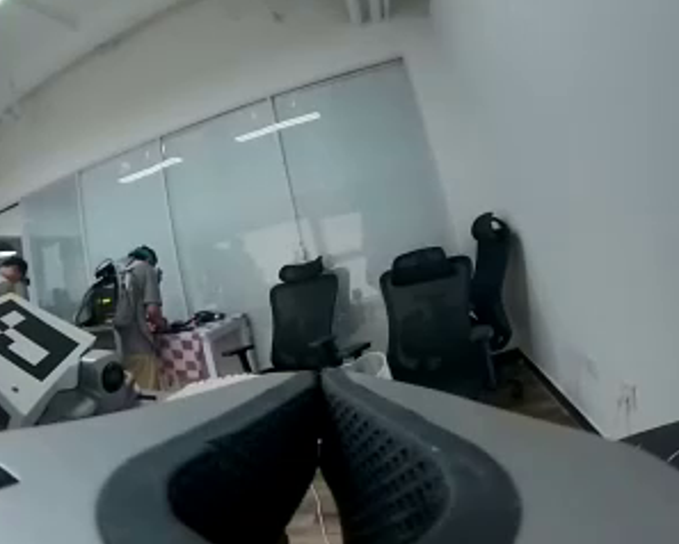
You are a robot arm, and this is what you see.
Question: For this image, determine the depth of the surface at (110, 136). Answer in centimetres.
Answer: about 297.9 centimetres

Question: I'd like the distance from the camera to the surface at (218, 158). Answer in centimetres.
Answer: about 282.2 centimetres

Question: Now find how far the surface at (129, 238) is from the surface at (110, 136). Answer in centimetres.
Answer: about 112.3 centimetres

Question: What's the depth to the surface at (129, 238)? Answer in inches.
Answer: about 121.2 inches

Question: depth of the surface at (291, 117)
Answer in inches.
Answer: about 105.2 inches

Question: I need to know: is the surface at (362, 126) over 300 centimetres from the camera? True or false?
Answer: false

